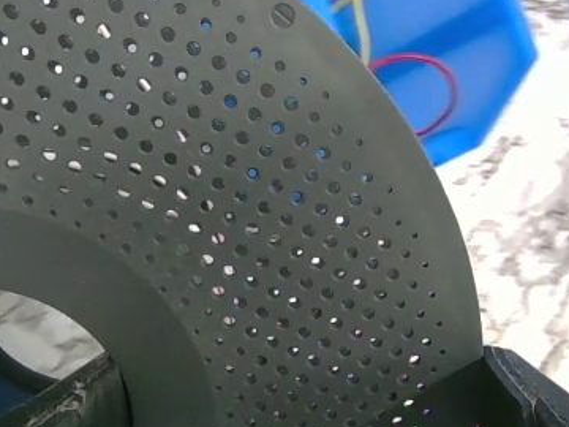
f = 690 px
camera range to the perforated disc near (143, 146) (meters) = 0.12
camera range to the surface at (503, 404) (meters) = 0.12
camera range to the surface at (561, 71) (meters) = 0.60
